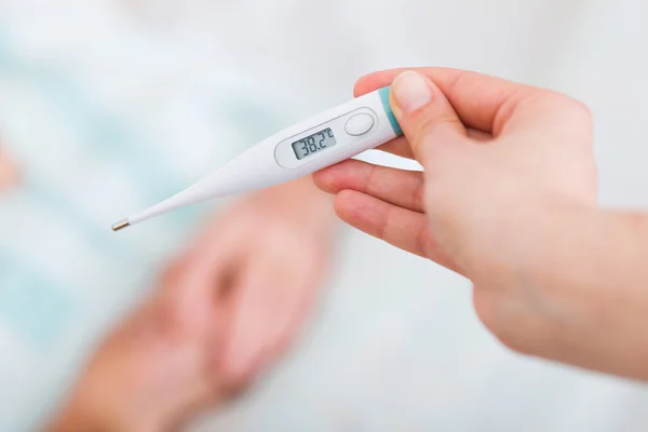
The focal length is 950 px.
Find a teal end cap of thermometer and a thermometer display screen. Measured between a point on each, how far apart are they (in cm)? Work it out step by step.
Teal end cap of thermometer: pixel (390, 110), depth ≈ 35.6 cm
Thermometer display screen: pixel (313, 144), depth ≈ 36.2 cm
Gap in the image plane ≈ 3.1 cm
Depth gap = 36.2 - 35.6 = 0.6 cm
Total distance = sqrt(gap in the image plane^2 + depth gap^2) = sqrt(3.1^2 + 0.6^2) = 3.2 cm
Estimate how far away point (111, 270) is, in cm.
42.7
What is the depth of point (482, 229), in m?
0.304
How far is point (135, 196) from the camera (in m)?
0.440
